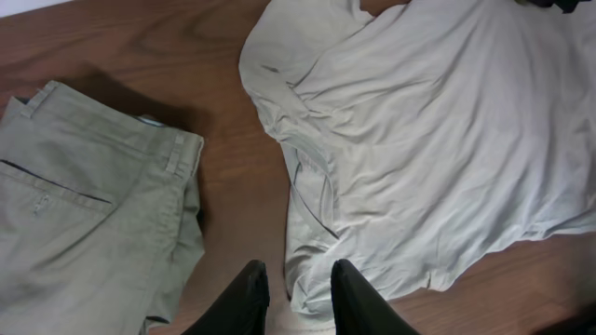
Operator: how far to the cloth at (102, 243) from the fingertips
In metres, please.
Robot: 0.309
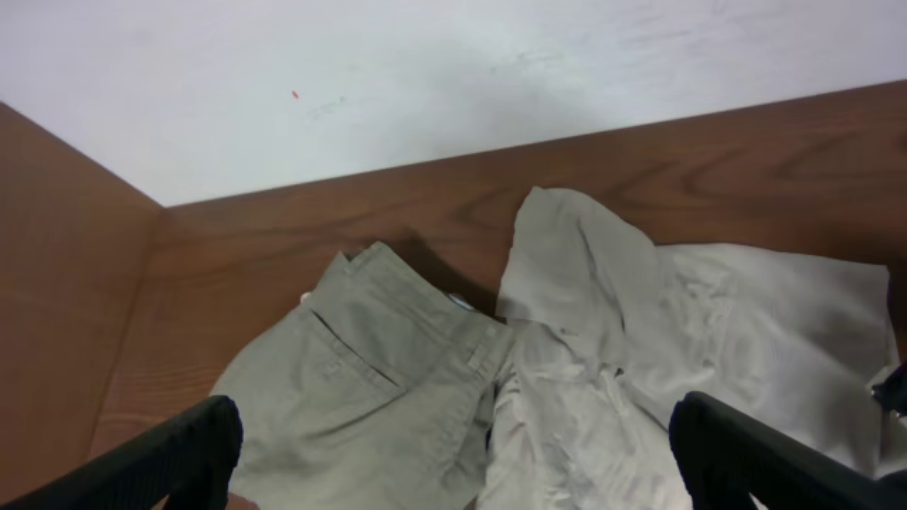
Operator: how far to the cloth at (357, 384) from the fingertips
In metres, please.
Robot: 0.358
